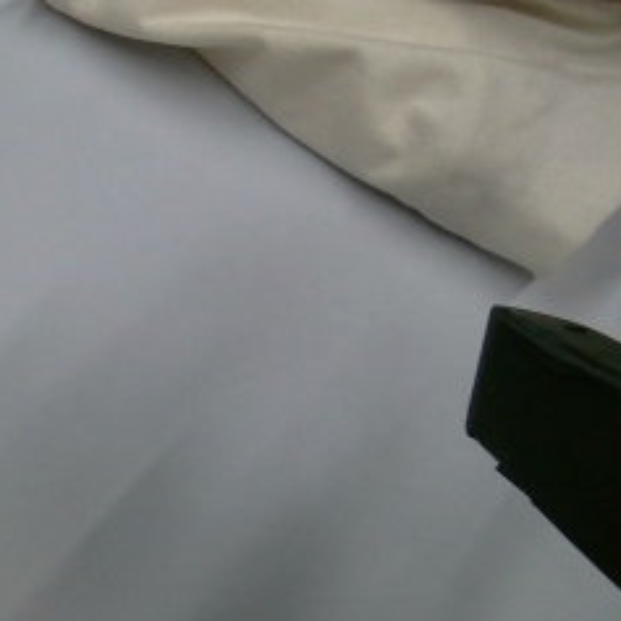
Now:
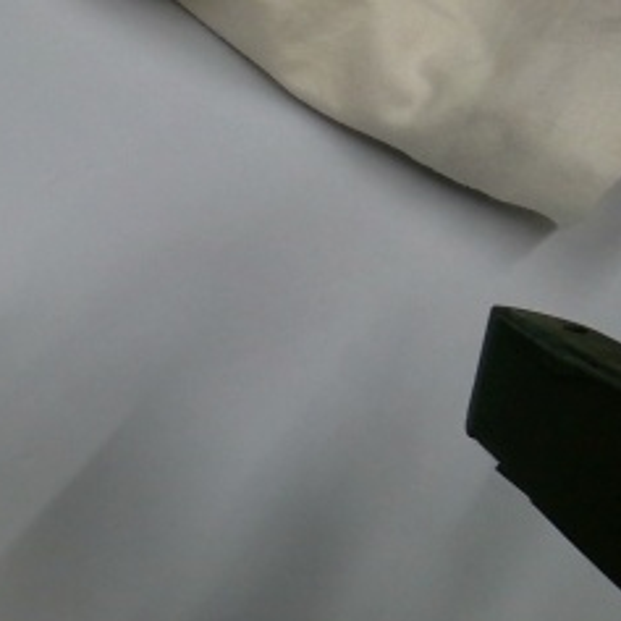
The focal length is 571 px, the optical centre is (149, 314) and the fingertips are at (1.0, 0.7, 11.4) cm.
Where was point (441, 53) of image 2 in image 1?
[425, 111]
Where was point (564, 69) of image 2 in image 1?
[540, 138]
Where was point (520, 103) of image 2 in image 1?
[497, 166]
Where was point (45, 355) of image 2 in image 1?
[54, 369]
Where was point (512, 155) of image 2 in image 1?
[489, 213]
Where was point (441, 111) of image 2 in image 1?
[425, 168]
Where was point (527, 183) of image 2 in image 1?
[504, 238]
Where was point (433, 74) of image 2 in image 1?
[417, 129]
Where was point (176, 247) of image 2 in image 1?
[182, 276]
